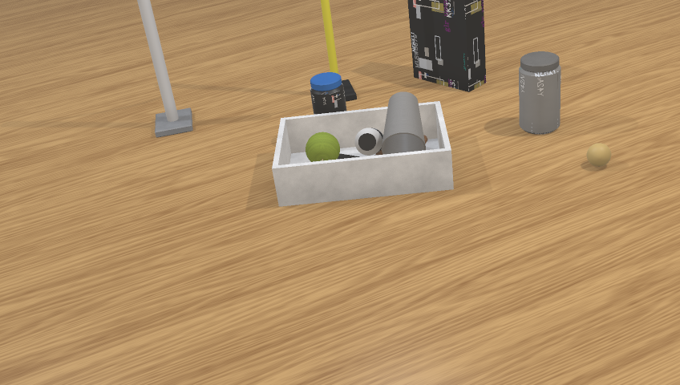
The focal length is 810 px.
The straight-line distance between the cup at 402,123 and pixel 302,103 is 0.44 m.
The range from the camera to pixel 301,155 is 1.55 m.
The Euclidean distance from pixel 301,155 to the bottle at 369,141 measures 0.20 m.
